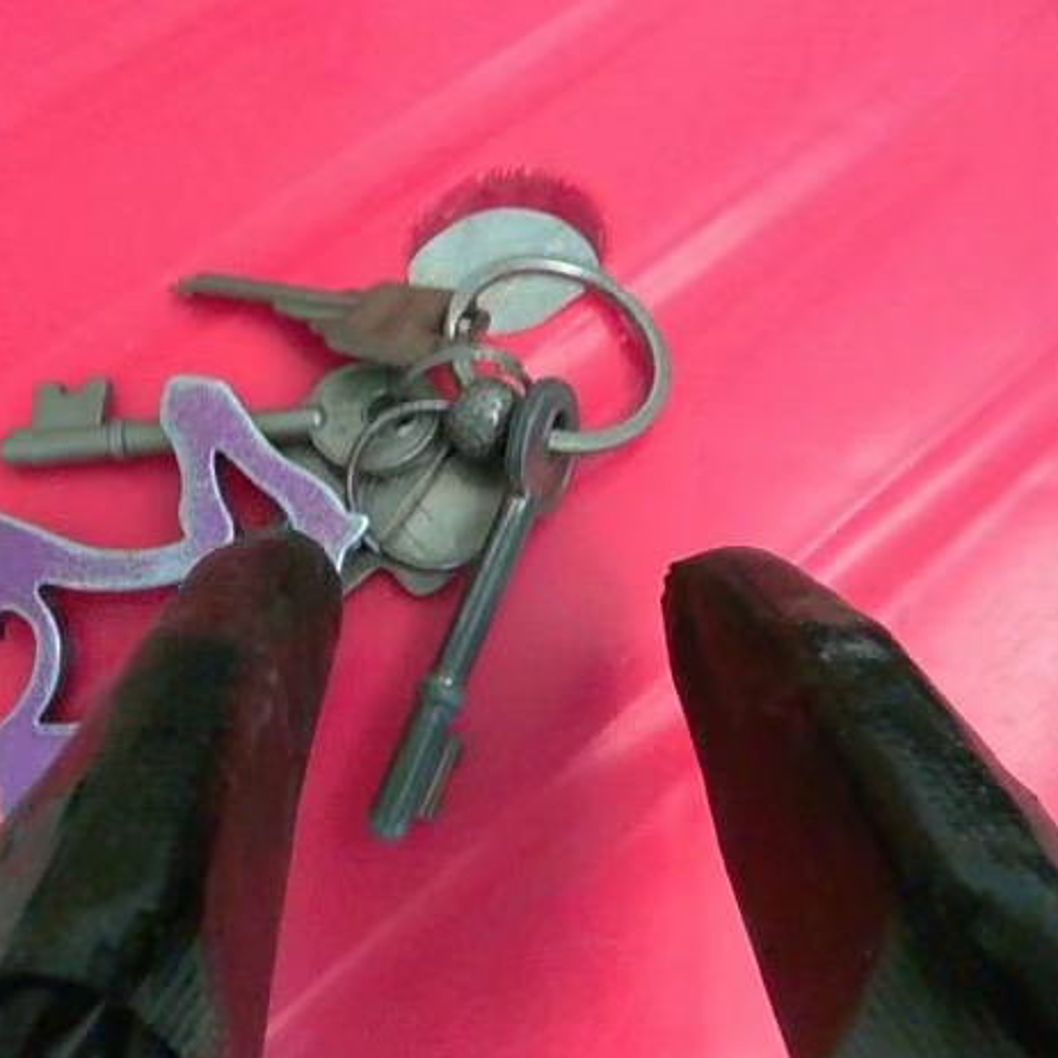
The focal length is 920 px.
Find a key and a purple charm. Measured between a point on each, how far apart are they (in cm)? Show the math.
Key: pixel (540, 474), depth ≈ 12.2 cm
Purple charm: pixel (26, 558), depth ≈ 12.4 cm
Gap across the image ≈ 7.0 cm
Depth gap = 12.4 − 12.2 = 0.2 cm
Straight-line distance = √(gap across the image² + depth gap²) = √(7.0² + 0.2²) = 7.0 cm
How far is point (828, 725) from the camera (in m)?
0.065
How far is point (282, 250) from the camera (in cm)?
14.6
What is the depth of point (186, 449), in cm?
12.7
